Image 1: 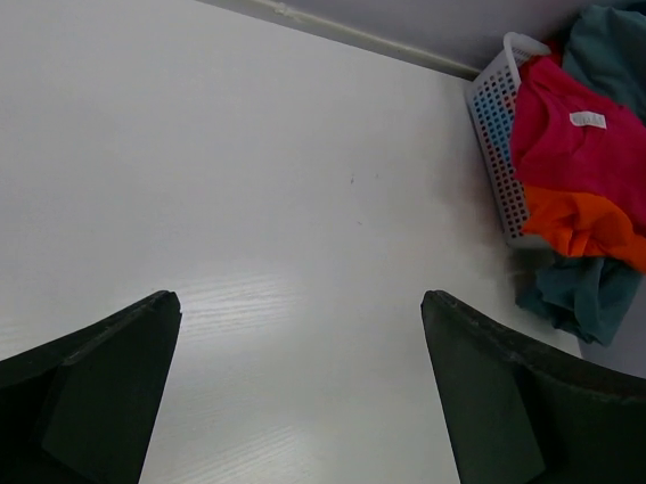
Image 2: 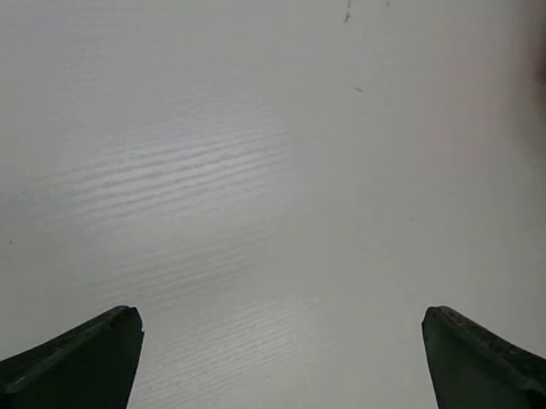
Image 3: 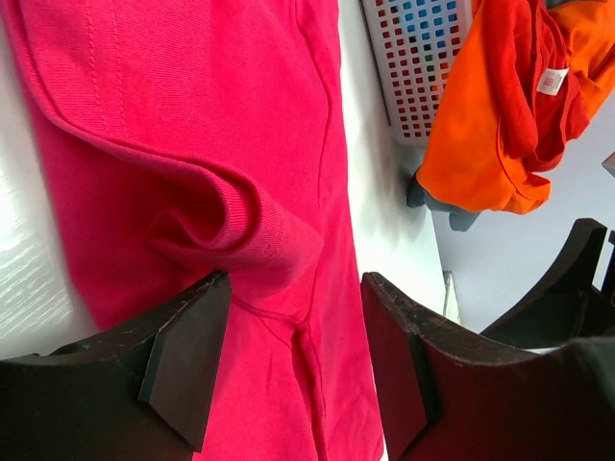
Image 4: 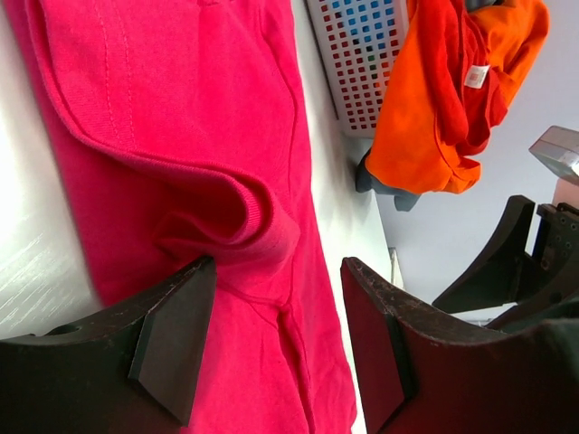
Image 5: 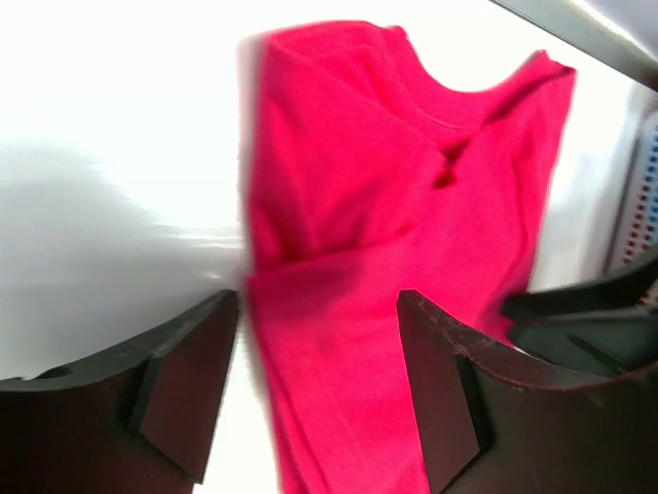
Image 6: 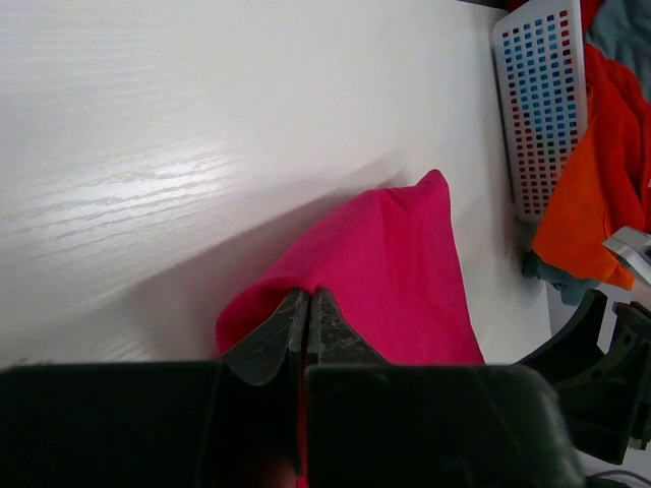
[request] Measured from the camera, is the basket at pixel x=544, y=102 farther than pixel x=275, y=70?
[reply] yep
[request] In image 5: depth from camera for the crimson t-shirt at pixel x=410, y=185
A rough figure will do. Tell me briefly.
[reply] About 0.18 meters.
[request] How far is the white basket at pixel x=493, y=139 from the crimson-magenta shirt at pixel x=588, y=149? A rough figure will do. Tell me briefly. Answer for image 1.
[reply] 0.16 meters
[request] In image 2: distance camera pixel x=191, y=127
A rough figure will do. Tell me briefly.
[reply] It's roughly 0.31 meters from the lens.
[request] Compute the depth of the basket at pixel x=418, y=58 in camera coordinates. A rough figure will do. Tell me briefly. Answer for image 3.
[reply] Around 0.39 meters.
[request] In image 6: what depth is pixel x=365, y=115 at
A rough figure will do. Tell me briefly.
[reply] Roughly 0.30 meters from the viewpoint.
